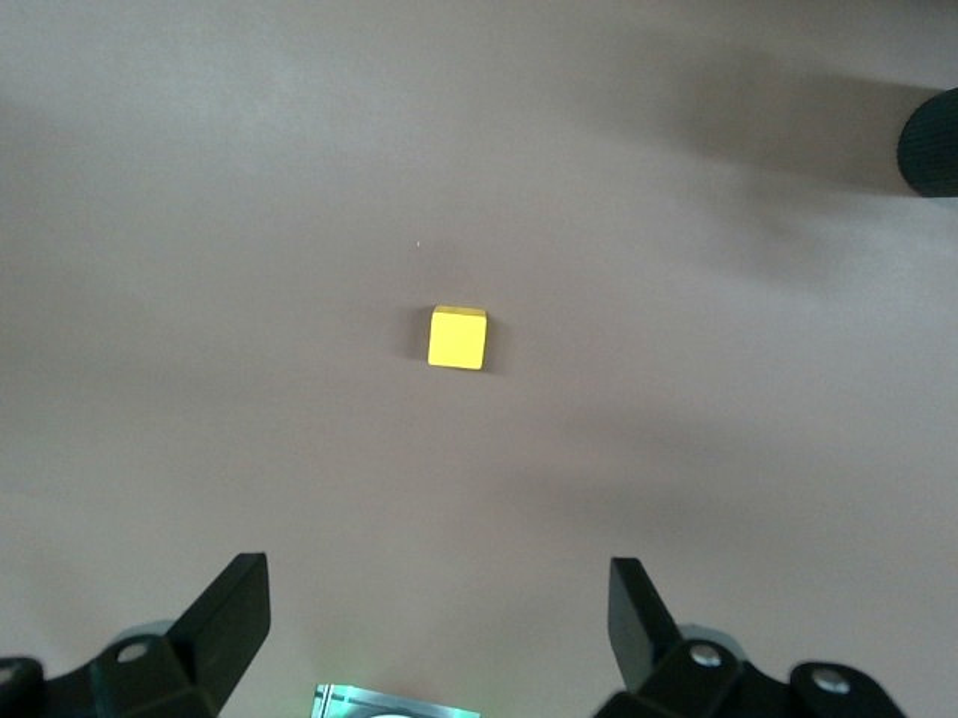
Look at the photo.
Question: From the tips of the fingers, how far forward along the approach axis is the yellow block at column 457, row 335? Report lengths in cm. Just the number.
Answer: 37.0

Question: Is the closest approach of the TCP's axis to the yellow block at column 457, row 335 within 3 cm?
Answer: Nope

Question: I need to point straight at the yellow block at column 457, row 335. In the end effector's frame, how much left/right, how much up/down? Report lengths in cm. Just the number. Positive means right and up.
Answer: (-0.9, 4.0)

